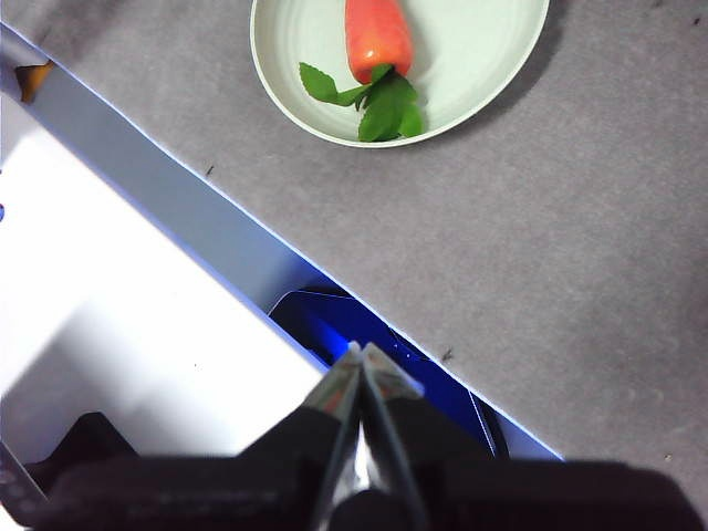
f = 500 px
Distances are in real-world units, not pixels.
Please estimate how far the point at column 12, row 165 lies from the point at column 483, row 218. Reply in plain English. About 404 mm.
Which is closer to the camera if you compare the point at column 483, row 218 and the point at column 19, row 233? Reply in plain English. The point at column 483, row 218.
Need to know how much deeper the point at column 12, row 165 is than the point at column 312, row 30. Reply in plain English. 66 mm.
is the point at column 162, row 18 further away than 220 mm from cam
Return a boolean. true
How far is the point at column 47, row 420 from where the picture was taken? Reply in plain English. It's roughly 391 mm from the lens.
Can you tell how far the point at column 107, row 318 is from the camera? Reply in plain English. It's about 387 mm away.
